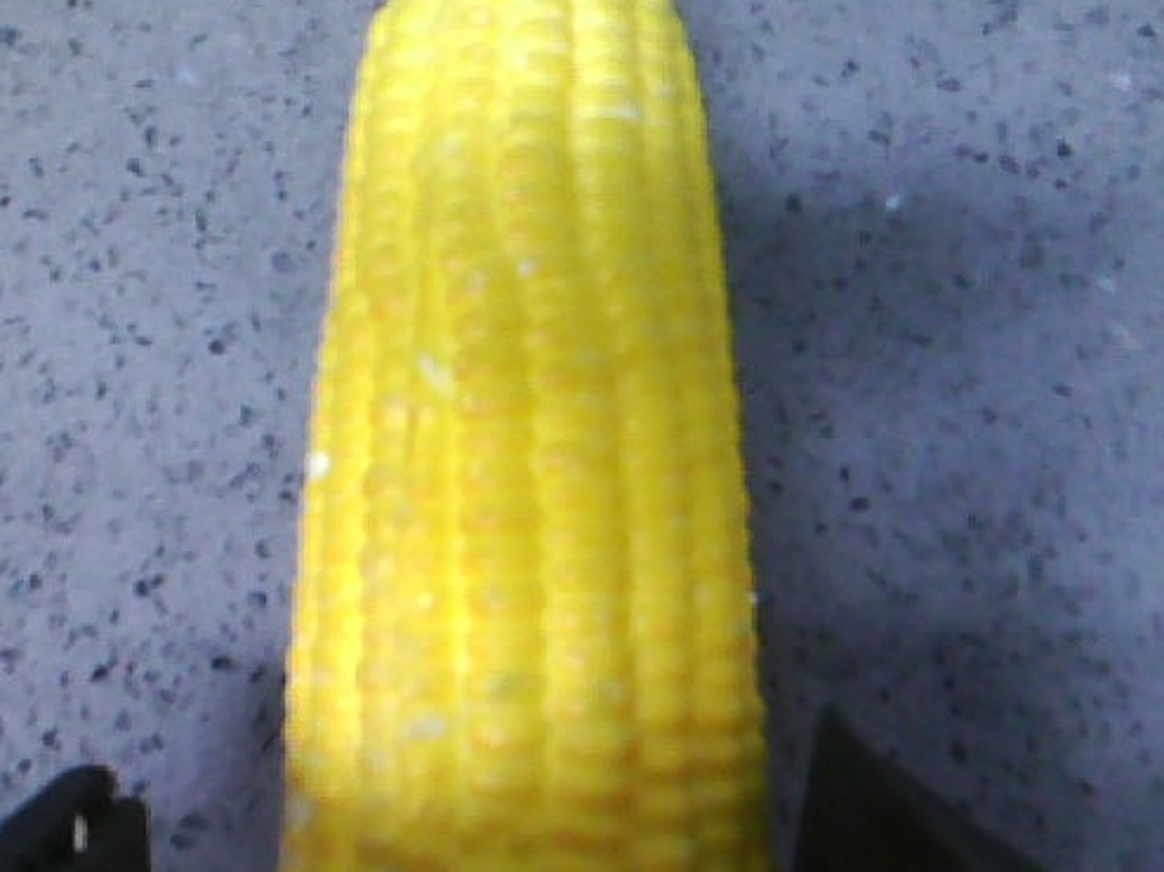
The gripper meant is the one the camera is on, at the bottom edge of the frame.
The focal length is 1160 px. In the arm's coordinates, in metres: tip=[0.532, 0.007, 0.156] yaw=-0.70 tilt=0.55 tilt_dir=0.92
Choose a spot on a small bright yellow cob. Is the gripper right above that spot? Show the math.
Small bright yellow cob: at (528, 868)
Where the gripper would land: (474, 842)
Error right in the image ~ 0.006 m
Error up in the image ~ -0.002 m
Image right, in the arm's axes = (cos(yaw), sin(yaw)) = (cos(-0.70), sin(-0.70)) = (0.765, -0.644)
Image up, in the arm's axes = (-sin(yaw), cos(yaw)) = (0.644, 0.765)
Move = error right * image right + error up * image up = 0.006 * (0.765, -0.644) + (-0.002) * (0.644, 0.765) = (0.003, -0.005) m
Goal = tip + move = (0.532, 0.007) + (0.003, -0.005) = (0.535, 0.002) m
Distance to move = sqrt(0.003**2 + (-0.005)**2) = 0.006 m
Lined up (within 0.02 m)? 0.006 < 0.02, so yes
